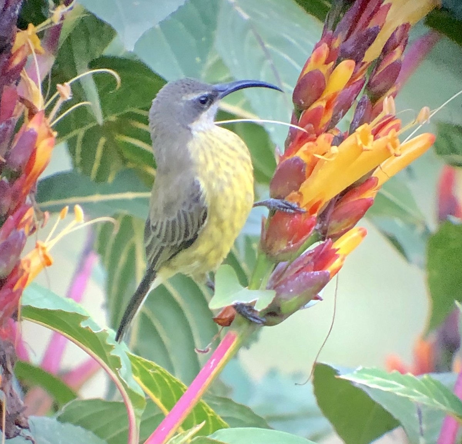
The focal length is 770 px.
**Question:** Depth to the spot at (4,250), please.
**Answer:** Estimated at 0.194 meters.

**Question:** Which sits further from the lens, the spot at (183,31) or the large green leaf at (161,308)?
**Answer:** The large green leaf at (161,308), by depth.

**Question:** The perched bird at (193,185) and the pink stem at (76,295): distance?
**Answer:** Around 0.088 meters, point to point.

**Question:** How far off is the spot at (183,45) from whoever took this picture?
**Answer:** About 0.270 meters from the camera.

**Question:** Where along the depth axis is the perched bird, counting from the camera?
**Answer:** Roughly 0.315 meters.

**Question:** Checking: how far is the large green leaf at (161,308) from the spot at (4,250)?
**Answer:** About 0.156 meters.

